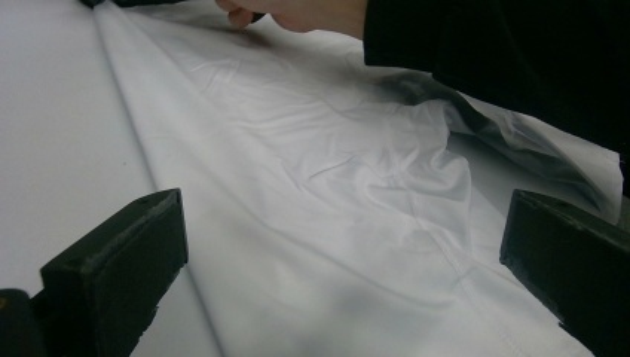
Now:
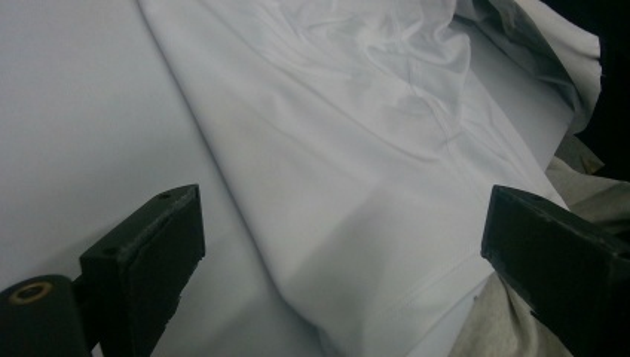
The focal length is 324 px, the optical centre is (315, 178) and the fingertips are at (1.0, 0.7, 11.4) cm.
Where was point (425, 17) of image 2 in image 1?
[421, 144]
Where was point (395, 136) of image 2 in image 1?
[405, 282]
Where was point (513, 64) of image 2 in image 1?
[520, 170]
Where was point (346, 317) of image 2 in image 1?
out of view
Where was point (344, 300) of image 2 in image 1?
out of view
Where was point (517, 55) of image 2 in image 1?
[522, 161]
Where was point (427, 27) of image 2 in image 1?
[423, 156]
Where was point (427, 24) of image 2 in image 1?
[423, 152]
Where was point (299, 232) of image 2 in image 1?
out of view
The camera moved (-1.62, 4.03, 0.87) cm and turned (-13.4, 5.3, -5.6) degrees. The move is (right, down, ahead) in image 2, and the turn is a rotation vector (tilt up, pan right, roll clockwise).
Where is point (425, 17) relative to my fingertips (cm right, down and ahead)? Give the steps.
In image 1: (421, 144)
Lens distortion: small
With the camera's turn undone = (421, 144) rotated by (13.4, -5.3, 5.6) degrees = (400, 76)
Shift in y = 76 - 17 = 59 px
Pixels from centre = 76 - 178 = -102 px
Depth = (focal length · move down - pixels from centre · move ahead) / shift = (324 · 4.03 - (-102) · 0.87) / 59 = (1305.72 - (-88.74)) / 59 = 1394.46 / 59 = 23.6 cm
Right of the camera ≈ 8.2 cm
Down from the camera ≈ -11.8 cm
From the fingertips = (right, down, depth) - fingertips = (8.2, -11.8, 23.6) - (1.0, 0.7, 11.4) = (7.2, -12.5, 12.2) cm
If I closed now, would that point be between the fingertips? no
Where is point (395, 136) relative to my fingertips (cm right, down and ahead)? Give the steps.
In image 1: (405, 282)
Lens distortion: small
With the camera's turn undone = (405, 282) rotated by (13.4, -5.3, 5.6) degrees = (364, 208)
Shift in y = 208 - 136 = 72 px
Pixels from centre = 208 - 178 = 30 px
Depth = (focal length · move down - pixels from centre · move ahead) / shift = (324 · 4.03 - 30 · 0.87) / 72 = (1305.72 - 26.1) / 72 = 1279.62 / 72 = 17.8 cm
Right of the camera = (x - centre x) · depth / focal length = (395 - 315) · 17.8 / 324 = 4.4 cm
Down from the camera = (y - centre y) · depth / focal length = (136 - 178) · 17.8 / 324 = -2.3 cm
From the fingertips = (right, down, depth) - fingertips = (4.4, -2.3, 17.8) - (1.0, 0.7, 11.4) = (3.4, -3.0, 6.4) cm
If I closed now, would that point be between the fingertips? no
